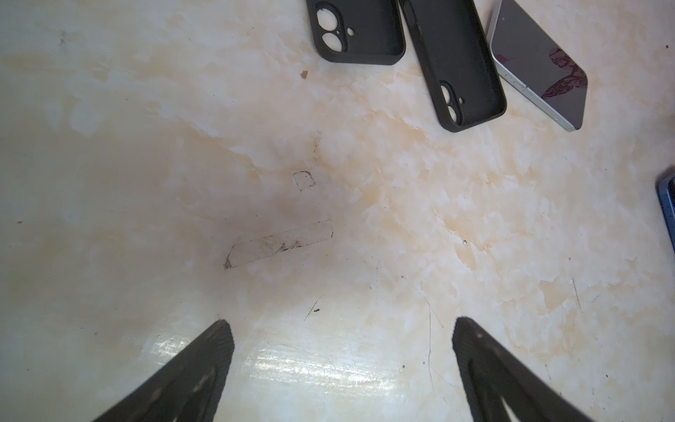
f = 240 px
> What left-right and up-down translation of the end effector aligns it with the cases at pixel (456,66), leaving depth alone?
[A] left: 10.4 cm, down: 9.4 cm
[B] right: 10.4 cm, up: 9.4 cm
[C] left: 10.4 cm, up: 9.4 cm
[D] right: 10.4 cm, down: 9.4 cm
[B]
> how far do the fingers have to go forward to get to the cases at pixel (456,66)
[A] 8.2 cm
[B] 17.4 cm
[C] 36.9 cm
[B]
